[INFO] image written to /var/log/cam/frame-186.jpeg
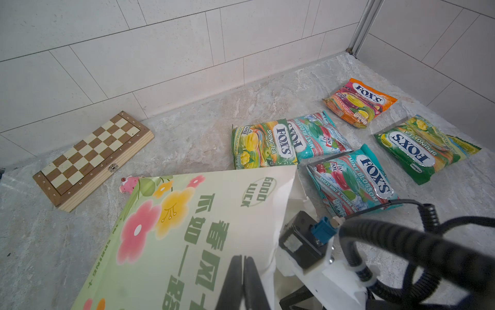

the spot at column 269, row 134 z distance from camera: 42.3 cm
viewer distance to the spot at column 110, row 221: 36.1 cm
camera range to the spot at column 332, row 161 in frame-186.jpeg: 38.1 cm
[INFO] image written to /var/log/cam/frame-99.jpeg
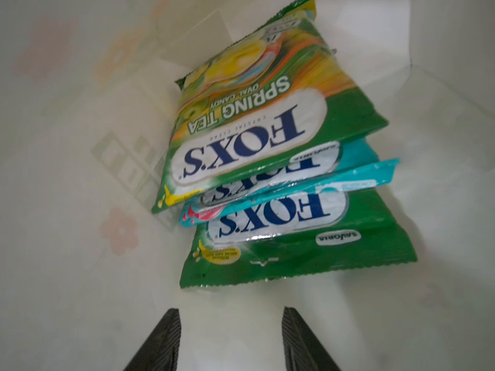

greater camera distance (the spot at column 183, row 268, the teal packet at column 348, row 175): the spot at column 183, row 268
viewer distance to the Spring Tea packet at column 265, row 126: 13.3 cm
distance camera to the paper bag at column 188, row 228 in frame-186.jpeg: 15.5 cm
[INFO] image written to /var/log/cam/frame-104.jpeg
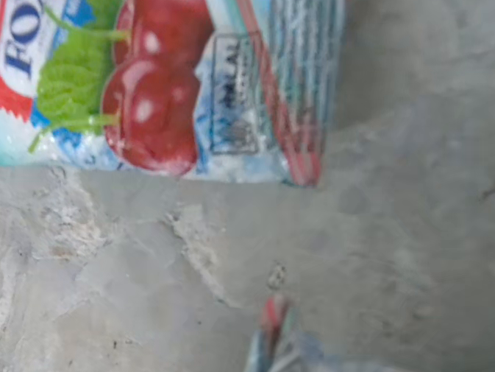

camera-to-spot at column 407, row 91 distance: 10.6 cm
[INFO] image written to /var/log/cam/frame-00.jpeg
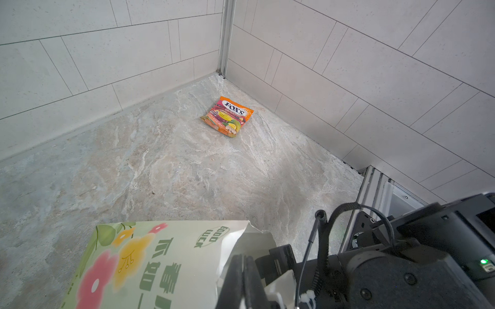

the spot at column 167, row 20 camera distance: 52.3 cm
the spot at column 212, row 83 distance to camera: 72.7 cm
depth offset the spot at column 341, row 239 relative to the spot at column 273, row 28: -14.9 cm
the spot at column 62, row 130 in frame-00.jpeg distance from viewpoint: 47.1 cm
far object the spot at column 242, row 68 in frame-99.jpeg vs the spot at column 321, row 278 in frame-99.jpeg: the spot at column 242, row 68 in frame-99.jpeg
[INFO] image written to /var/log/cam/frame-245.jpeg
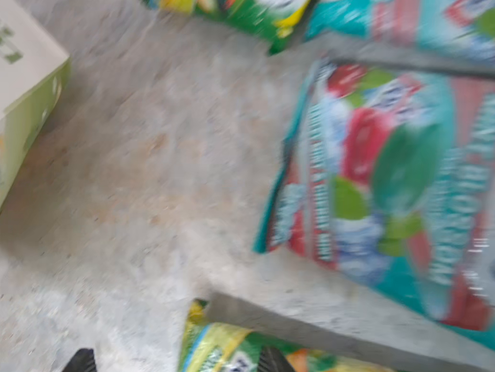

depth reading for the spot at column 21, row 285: 25.8 cm
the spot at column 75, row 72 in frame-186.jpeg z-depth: 38.6 cm
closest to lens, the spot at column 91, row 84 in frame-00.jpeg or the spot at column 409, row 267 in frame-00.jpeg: the spot at column 409, row 267 in frame-00.jpeg
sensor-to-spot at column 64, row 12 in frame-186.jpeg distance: 31.8 cm
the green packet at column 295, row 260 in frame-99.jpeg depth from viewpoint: 13.3 cm
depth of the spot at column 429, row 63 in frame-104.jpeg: 10.5 cm
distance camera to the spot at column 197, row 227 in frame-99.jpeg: 17.4 cm
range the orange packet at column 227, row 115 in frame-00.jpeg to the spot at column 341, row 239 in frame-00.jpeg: 47.6 cm
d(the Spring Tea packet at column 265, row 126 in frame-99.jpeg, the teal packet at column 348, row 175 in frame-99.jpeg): 5.4 cm
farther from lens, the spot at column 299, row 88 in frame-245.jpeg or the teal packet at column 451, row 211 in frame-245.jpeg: the spot at column 299, row 88 in frame-245.jpeg
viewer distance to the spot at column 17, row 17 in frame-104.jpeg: 9.7 cm
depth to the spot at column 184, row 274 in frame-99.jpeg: 15.0 cm
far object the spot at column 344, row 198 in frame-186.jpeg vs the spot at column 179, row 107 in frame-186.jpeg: the spot at column 179, row 107 in frame-186.jpeg
